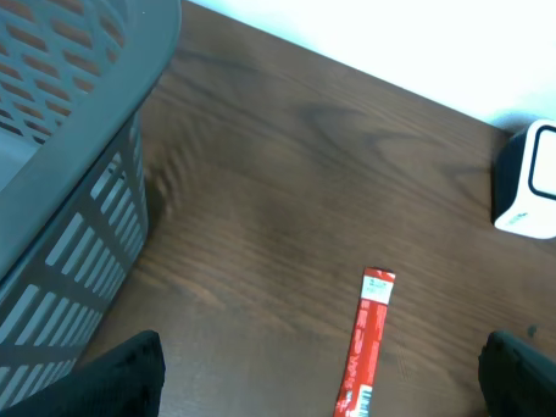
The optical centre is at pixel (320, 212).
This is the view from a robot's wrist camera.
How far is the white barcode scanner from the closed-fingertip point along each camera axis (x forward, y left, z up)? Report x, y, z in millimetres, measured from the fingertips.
358, -254, 85
